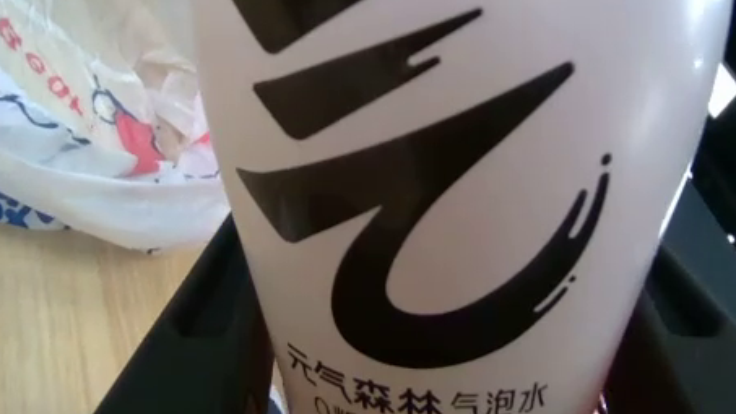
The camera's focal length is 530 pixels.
Based on this photo, what's the distance between the point at 173,34 and the point at 421,249 in cm? Answer in JSON.
Answer:
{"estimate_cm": 37.0}
how far away is the point at 171,197 from the point at 311,293
(in cm) Answer in JSON.
Answer:
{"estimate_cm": 17.1}
The point at 199,393 is how far from the camera in cm? Answer in JSON.
Answer:
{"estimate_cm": 7.1}
Work out how far the point at 421,249 is from the camera's viewpoint. (in cm) Answer in JSON.
Answer:
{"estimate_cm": 6.4}
How much distance separates the camera from the point at 171,197 in cm? Answer in JSON.
Answer:
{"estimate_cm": 22.5}
Find the depth of the point at 393,278. (in cm) Answer in JSON.
Answer:
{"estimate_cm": 6.6}
